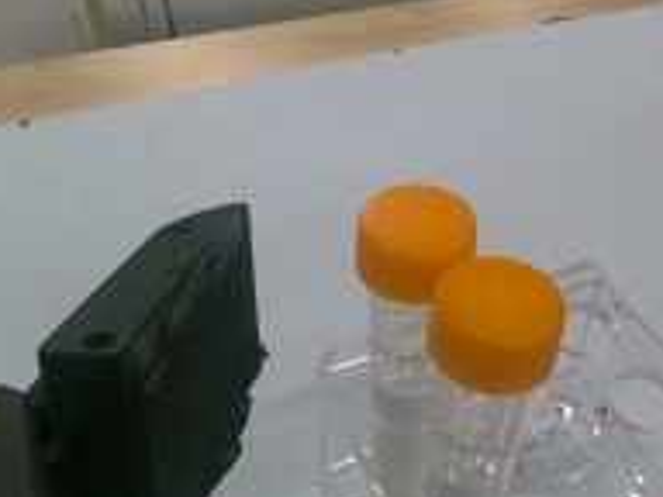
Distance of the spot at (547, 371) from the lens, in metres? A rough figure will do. 0.11 metres
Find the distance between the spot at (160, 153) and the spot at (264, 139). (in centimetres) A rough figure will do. 5 centimetres
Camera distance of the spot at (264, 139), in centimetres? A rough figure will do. 37 centimetres
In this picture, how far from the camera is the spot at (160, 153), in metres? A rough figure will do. 0.36 metres
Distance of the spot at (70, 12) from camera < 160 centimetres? no
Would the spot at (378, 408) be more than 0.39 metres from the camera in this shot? no
